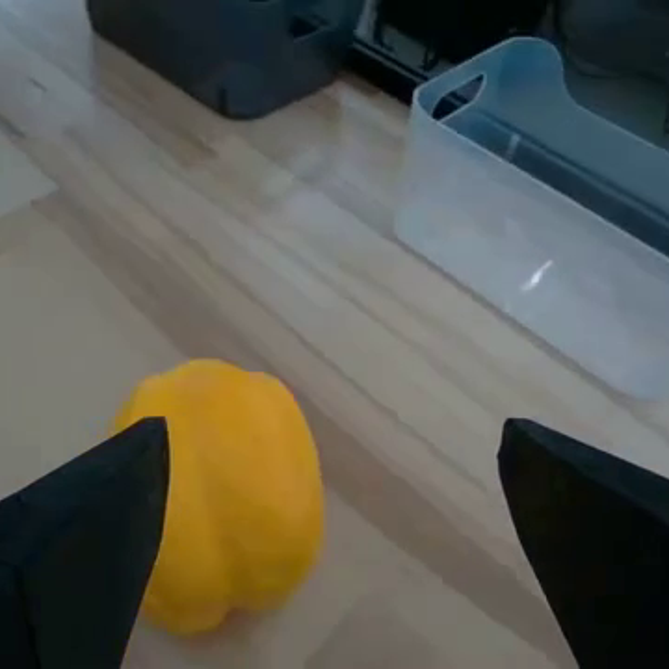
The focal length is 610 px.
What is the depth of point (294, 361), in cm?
29.3
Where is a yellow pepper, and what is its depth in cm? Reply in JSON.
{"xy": [223, 493], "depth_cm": 17.8}
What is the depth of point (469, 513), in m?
0.255
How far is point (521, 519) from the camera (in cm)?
9.9
